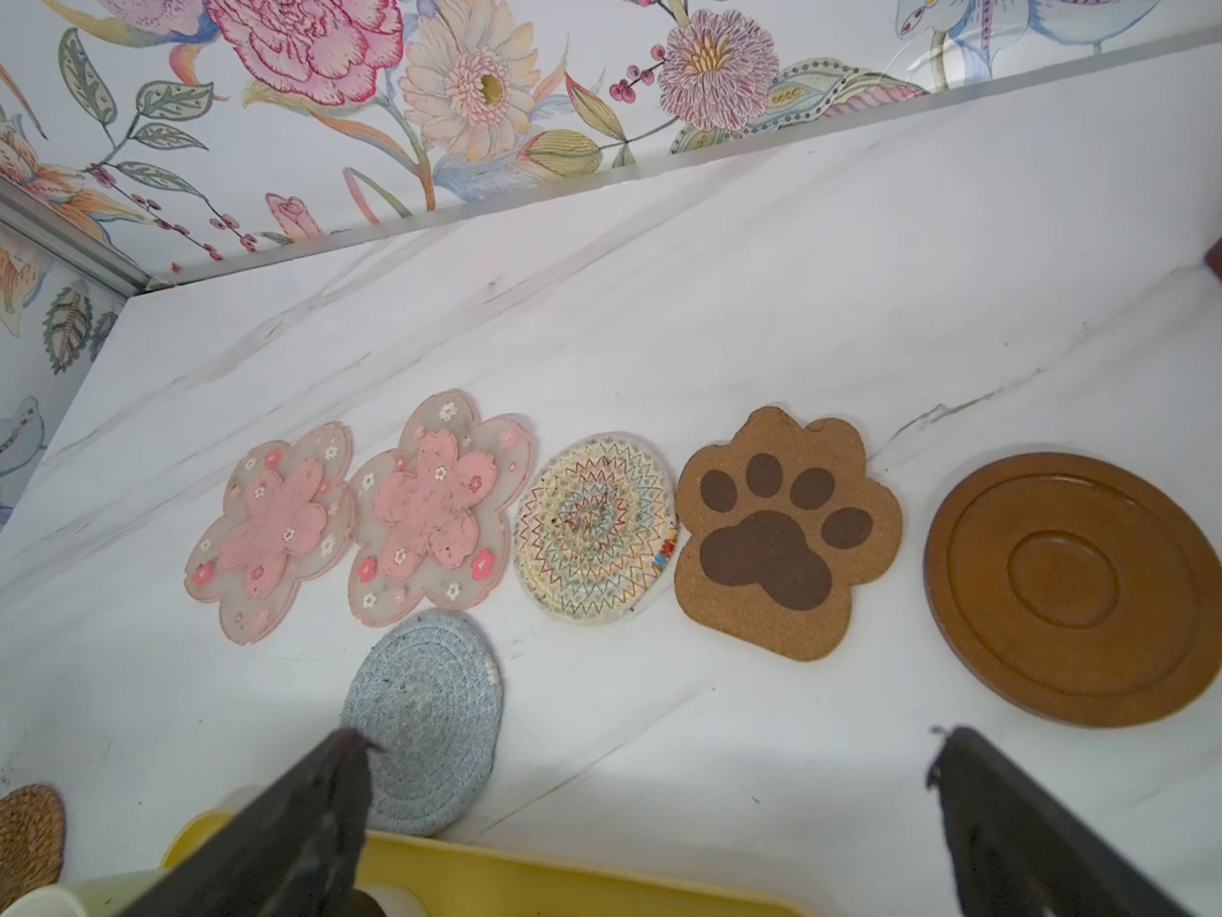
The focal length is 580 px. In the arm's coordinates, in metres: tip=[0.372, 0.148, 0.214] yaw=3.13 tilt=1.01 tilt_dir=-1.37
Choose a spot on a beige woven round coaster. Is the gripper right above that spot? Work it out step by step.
Beige woven round coaster: pixel (595, 527)
Spot straight below the gripper: (786, 769)
Offset right in the picture ≈ -0.093 m
Offset up in the picture ≈ 0.117 m
Picture right, in the arm's axes = (cos(yaw), sin(yaw)) = (cos(3.13), sin(3.13)) = (-1.000, 0.012)
Picture up, in the arm's axes = (-sin(yaw), cos(yaw)) = (-0.012, -1.000)
Move = offset right × picture right + offset up × picture up = -0.093 × (-1.000, 0.012) + 0.117 × (-0.012, -1.000) = (0.092, -0.118) m
Target = tip + move = (0.372, 0.148) + (0.092, -0.118) = (0.464, 0.030) m
Length of the move = √(0.092² + (-0.118)²) = 0.150 m
Lined up (within 0.02 m)? 0.150 ≥ 0.02, so no
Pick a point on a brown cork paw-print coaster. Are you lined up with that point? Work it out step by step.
Brown cork paw-print coaster: pixel (785, 534)
Spot straight below the gripper: (786, 769)
Offset right in the picture ≈ 0.013 m
Offset up in the picture ≈ 0.100 m
Picture right, in the arm's axes = (cos(yaw), sin(yaw)) = (cos(3.13), sin(3.13)) = (-1.000, 0.012)
Picture up, in the arm's axes = (-sin(yaw), cos(yaw)) = (-0.012, -1.000)
Move = offset right × picture right + offset up × picture up = 0.013 × (-1.000, 0.012) + 0.100 × (-0.012, -1.000) = (-0.014, -0.100) m
Target = tip + move = (0.372, 0.148) + (-0.014, -0.100) = (0.358, 0.048) m
Length of the move = √((-0.014)² + (-0.100)²) = 0.101 m
Lined up (within 0.02 m)? 0.101 ≥ 0.02, so no
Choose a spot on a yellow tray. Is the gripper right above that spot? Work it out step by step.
Yellow tray: pixel (601, 882)
Spot straight below the gripper: (786, 769)
Offset right in the picture ≈ -0.087 m
Offset up in the picture ≈ -0.041 m
Picture right, in the arm's axes = (cos(yaw), sin(yaw)) = (cos(3.13), sin(3.13)) = (-1.000, 0.012)
Picture up, in the arm's axes = (-sin(yaw), cos(yaw)) = (-0.012, -1.000)
Move = offset right × picture right + offset up × picture up = -0.087 × (-1.000, 0.012) + (-0.041) × (-0.012, -1.000) = (0.087, 0.040) m
Target = tip + move = (0.372, 0.148) + (0.087, 0.040) = (0.459, 0.188) m
Length of the move = √(0.087² + 0.040²) = 0.096 m
Lined up (within 0.02 m)? 0.096 ≥ 0.02, so no
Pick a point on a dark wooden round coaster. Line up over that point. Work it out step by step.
Dark wooden round coaster: pixel (1077, 590)
Spot straight below the gripper: (786, 769)
Offset right in the picture ≈ 0.132 m
Offset up in the picture ≈ 0.061 m
Picture right, in the arm's axes = (cos(yaw), sin(yaw)) = (cos(3.13), sin(3.13)) = (-1.000, 0.012)
Picture up, in the arm's axes = (-sin(yaw), cos(yaw)) = (-0.012, -1.000)
Move = offset right × picture right + offset up × picture up = 0.132 × (-1.000, 0.012) + 0.061 × (-0.012, -1.000) = (-0.133, -0.059) m
Target = tip + move = (0.372, 0.148) + (-0.133, -0.059) = (0.239, 0.089) m
Length of the move = √((-0.133)² + (-0.059)²) = 0.145 m
Already lined up (within 0.02 m)? 0.145 ≥ 0.02, so no
